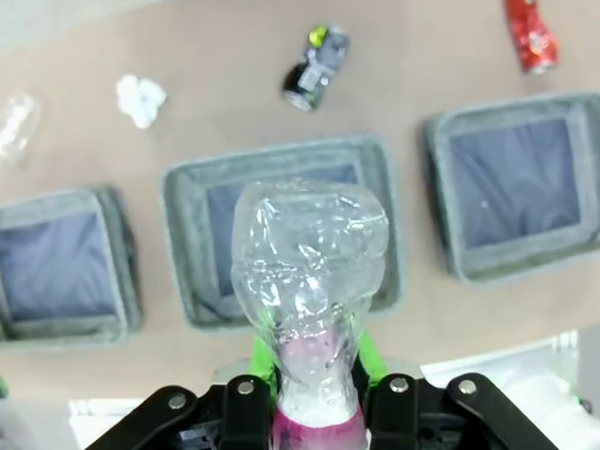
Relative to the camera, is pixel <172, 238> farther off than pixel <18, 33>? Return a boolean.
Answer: false
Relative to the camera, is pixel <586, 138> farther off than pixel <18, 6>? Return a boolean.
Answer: false
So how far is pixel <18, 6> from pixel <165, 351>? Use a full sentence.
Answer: The Euclidean distance from pixel <18, 6> to pixel <165, 351> measures 1639 millimetres.
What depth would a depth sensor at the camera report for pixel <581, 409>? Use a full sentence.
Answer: Pixel <581, 409> appears at a camera distance of 591 millimetres.
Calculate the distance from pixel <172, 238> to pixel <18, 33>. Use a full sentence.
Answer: Measured in 3D, the distance from pixel <172, 238> to pixel <18, 33> is 1532 millimetres.
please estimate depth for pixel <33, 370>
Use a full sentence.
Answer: Pixel <33, 370> is at a depth of 645 millimetres.
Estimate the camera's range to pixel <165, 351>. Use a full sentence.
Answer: Pixel <165, 351> is at a depth of 635 millimetres.
